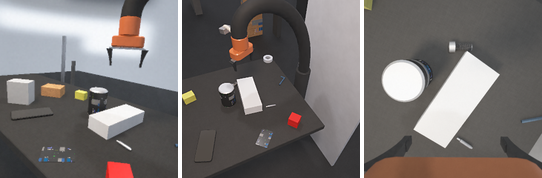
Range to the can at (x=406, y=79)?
0.242 m

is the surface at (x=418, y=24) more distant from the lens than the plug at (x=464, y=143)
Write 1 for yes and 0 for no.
0

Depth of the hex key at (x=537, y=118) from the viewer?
0.371 m

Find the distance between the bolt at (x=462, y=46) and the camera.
0.318 m

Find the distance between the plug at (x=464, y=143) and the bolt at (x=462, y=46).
0.249 m

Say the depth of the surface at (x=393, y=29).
0.328 m

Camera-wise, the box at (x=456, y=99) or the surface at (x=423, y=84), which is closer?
The surface at (x=423, y=84)

